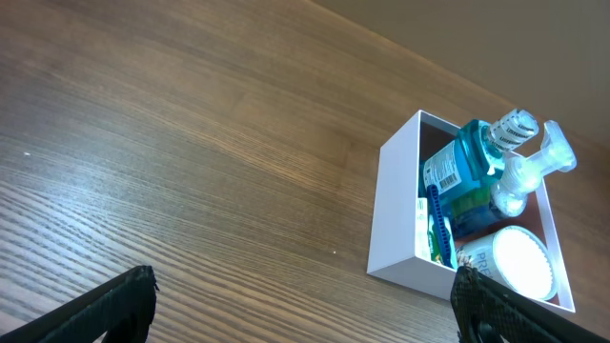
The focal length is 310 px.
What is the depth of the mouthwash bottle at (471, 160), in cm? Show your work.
True span ≈ 12.3 cm
Endpoints: (438, 191), (527, 111)
Apparent span = √((527 - 438)² + (191 - 111)²) = 120 px
Distance = focal length × true span / apparent span = 310 × 12.3 / 120 = 31.8 cm
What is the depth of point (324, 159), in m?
0.41
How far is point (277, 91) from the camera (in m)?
0.44
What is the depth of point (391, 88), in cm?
53.2
